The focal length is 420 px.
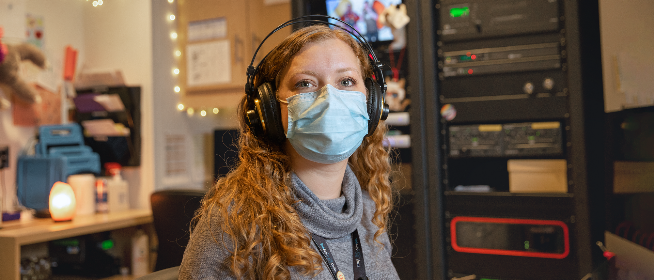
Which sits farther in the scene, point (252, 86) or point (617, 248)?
point (617, 248)

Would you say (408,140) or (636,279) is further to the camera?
(408,140)

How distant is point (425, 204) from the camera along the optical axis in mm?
1945

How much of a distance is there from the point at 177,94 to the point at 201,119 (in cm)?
27

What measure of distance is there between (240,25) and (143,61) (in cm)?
60

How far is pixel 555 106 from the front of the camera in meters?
1.81

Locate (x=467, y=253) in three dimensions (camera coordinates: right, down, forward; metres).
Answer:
(0.65, 0.52, 1.95)

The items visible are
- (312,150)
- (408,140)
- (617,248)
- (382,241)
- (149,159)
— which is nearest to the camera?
(312,150)

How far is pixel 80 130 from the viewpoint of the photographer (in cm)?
243

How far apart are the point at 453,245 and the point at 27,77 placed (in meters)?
2.35

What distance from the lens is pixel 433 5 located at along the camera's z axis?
2.03 meters

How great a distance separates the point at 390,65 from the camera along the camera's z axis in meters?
2.11

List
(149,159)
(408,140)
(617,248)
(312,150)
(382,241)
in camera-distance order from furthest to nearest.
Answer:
1. (149,159)
2. (408,140)
3. (617,248)
4. (382,241)
5. (312,150)

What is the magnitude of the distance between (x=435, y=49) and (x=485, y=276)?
3.53ft

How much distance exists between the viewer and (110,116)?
7.97ft

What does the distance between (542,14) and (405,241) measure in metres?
1.19

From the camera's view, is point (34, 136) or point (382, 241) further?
point (34, 136)

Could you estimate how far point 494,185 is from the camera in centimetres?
203

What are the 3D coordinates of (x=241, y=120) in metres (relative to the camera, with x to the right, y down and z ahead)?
(-0.21, -0.05, 1.04)

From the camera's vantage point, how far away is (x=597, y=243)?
1.77 metres

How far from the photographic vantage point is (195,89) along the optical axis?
8.63ft

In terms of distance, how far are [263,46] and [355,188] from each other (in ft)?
6.14

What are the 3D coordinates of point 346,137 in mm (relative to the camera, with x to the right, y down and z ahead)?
(41, -5, 882)
